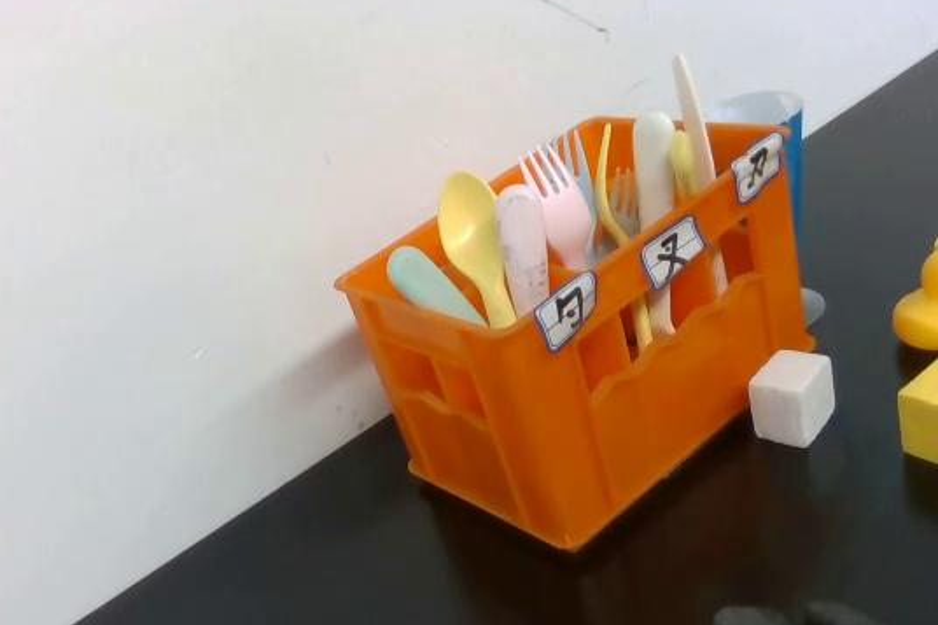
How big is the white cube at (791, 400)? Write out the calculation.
Physical size ≈ 4.7 cm
Edge pixels: (791, 352), (791, 445)
Size in pixels = 445 - 352 = 93 px
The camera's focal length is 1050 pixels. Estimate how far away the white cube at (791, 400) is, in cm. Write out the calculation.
Depth = focal length * physical size / size in pixels = 1050 * 4.7 / 93 = 53.1 cm
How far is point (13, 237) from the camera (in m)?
0.54
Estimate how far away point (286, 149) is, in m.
0.61
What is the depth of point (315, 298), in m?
0.65
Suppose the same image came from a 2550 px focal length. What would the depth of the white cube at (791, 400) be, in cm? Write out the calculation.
Depth = focal length * physical size / size in pixels = 2550 * 4.7 / 93 = 128.9 cm
